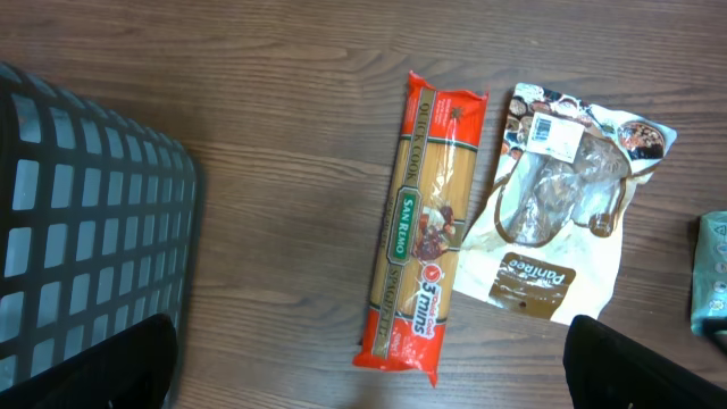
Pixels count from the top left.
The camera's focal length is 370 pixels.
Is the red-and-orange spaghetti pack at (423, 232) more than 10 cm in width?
no
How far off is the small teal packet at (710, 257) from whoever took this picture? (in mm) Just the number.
360
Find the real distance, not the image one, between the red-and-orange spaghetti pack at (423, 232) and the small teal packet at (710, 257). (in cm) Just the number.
28.4
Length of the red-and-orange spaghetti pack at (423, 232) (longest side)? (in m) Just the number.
0.287
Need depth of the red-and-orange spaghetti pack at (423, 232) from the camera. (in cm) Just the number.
36.9
